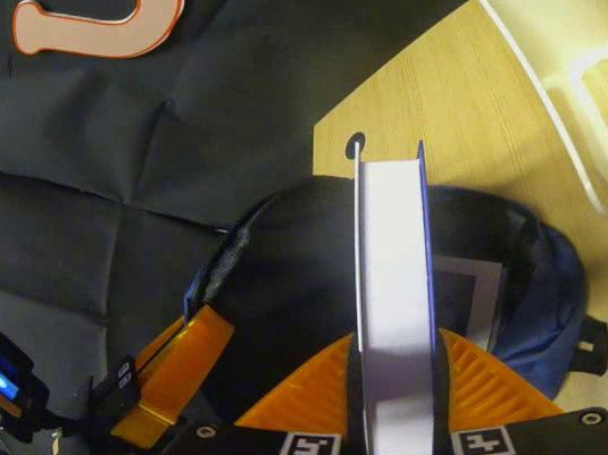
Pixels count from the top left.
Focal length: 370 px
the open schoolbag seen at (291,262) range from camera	244 millimeters
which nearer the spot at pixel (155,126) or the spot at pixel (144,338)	the spot at pixel (155,126)
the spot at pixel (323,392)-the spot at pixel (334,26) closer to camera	the spot at pixel (323,392)
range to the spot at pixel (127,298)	768 millimeters
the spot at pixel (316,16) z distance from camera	458 millimeters
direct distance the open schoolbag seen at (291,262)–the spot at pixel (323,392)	143 millimeters
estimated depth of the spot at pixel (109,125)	649 millimeters
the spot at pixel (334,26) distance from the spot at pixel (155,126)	420 millimeters
